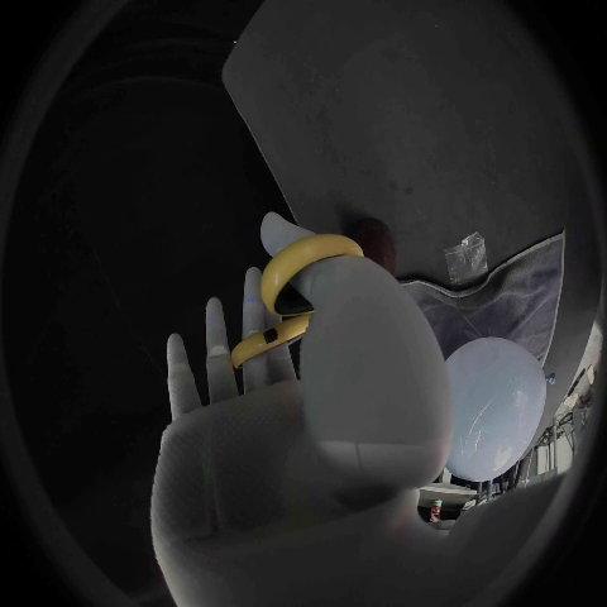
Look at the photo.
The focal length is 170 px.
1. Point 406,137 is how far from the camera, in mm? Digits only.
150
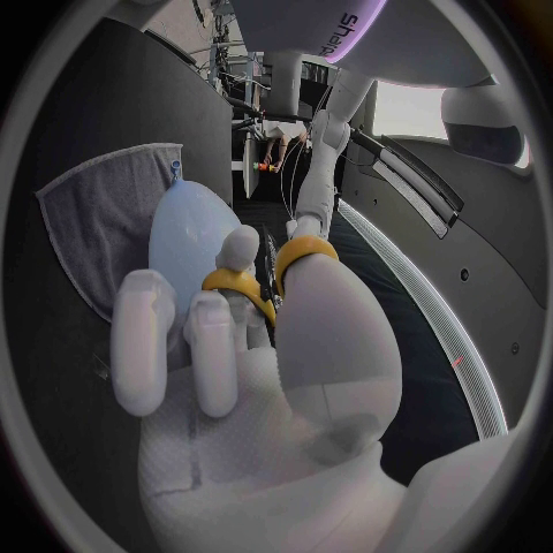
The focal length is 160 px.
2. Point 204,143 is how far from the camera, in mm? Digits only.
370
